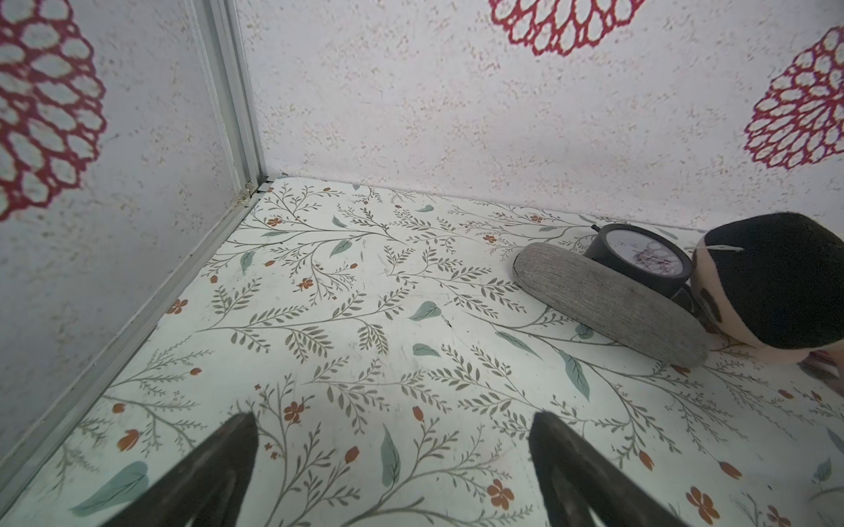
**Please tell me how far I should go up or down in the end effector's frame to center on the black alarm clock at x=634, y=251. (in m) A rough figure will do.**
0.04 meters down

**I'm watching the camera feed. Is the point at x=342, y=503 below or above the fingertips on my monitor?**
below

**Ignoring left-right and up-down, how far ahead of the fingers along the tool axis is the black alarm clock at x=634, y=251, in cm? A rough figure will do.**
22 centimeters

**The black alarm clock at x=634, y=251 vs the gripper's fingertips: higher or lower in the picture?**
higher

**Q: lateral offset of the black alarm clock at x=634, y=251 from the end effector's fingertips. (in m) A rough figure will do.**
0.24 meters to the right

